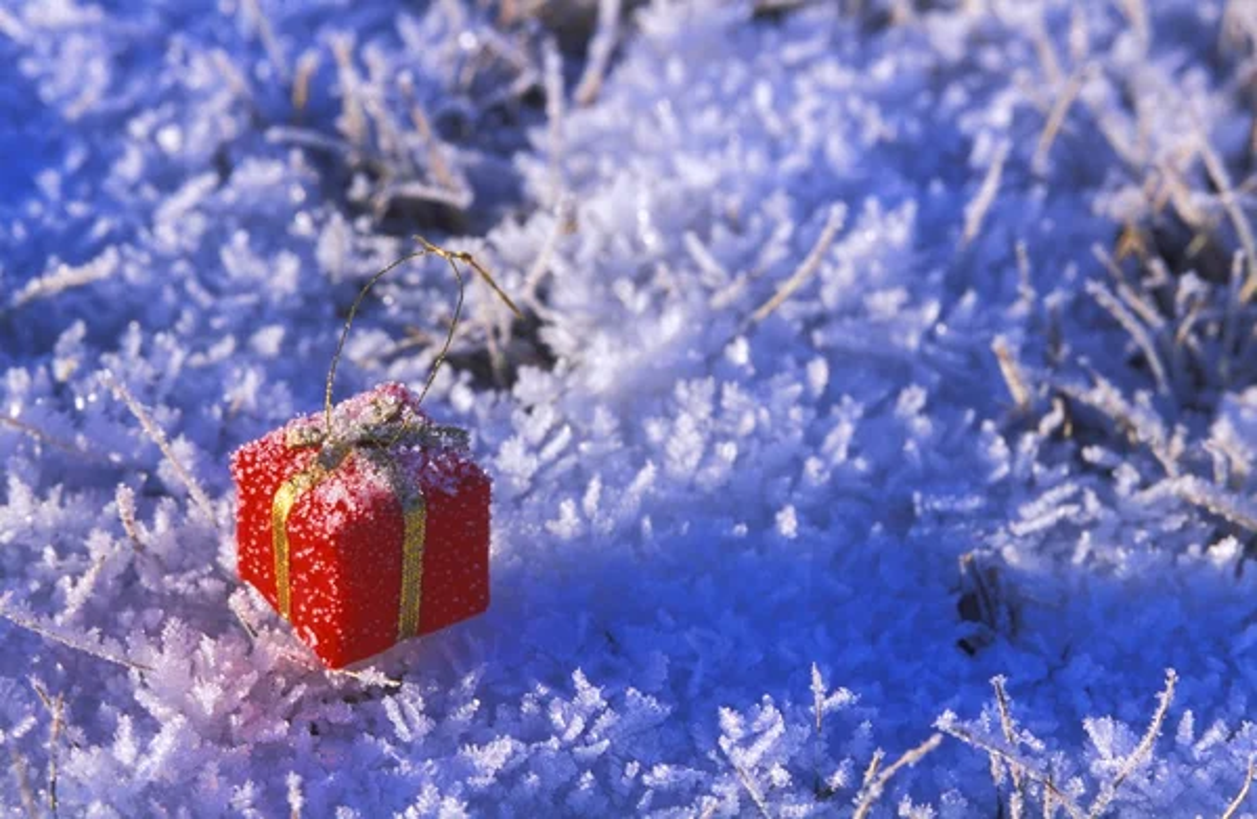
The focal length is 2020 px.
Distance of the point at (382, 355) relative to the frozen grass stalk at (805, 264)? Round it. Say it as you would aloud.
six centimetres
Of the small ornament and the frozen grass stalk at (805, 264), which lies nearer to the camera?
the small ornament
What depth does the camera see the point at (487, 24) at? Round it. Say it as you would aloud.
thirty-six centimetres
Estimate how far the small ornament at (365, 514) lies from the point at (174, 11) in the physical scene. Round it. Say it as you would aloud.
fifteen centimetres
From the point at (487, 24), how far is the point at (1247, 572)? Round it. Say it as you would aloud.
seventeen centimetres
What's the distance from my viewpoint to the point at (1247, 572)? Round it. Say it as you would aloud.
twenty-six centimetres
